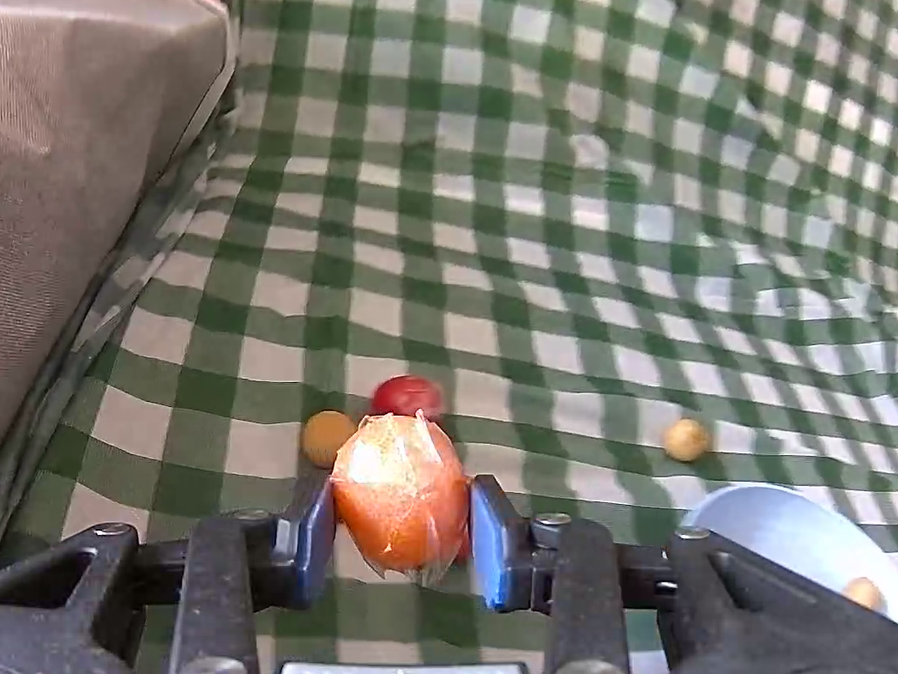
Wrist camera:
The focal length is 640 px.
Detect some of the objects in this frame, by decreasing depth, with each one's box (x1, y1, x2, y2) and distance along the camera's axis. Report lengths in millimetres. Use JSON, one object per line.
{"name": "red ball", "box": [371, 374, 445, 421], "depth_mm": 312}
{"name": "orange object", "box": [331, 414, 468, 579], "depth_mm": 140}

